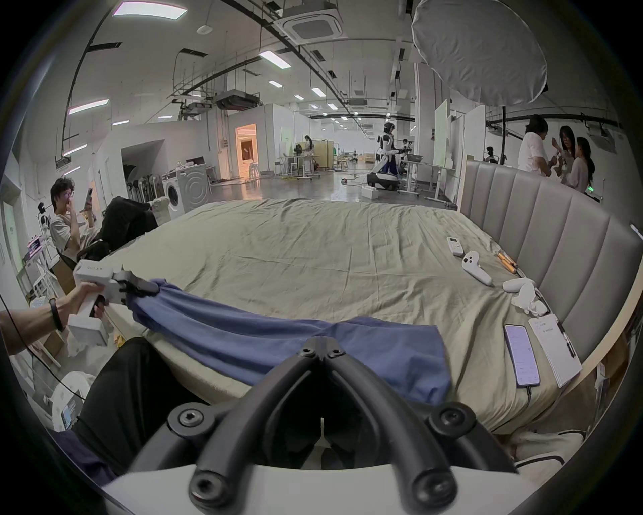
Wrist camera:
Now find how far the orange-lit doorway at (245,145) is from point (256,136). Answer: about 0.684 m
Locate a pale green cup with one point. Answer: no pale green cup in view
